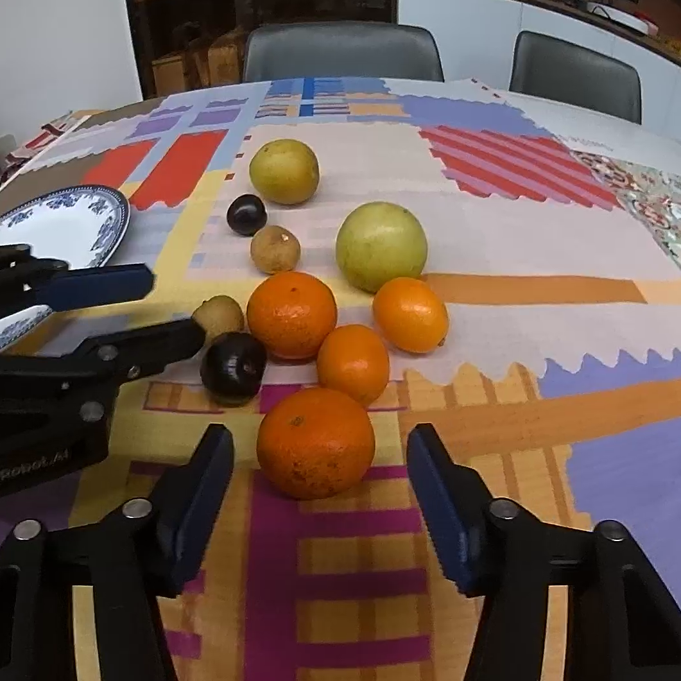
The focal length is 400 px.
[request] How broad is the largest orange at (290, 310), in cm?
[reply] ~3.7 cm.
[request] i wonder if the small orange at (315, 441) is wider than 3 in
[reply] No.
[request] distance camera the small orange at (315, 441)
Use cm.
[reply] ~12.1 cm.
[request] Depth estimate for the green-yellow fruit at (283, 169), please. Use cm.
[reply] ~24.8 cm.
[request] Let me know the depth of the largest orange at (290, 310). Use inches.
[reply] ~6.4 in.
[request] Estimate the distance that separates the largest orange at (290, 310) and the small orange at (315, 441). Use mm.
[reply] ~61 mm.
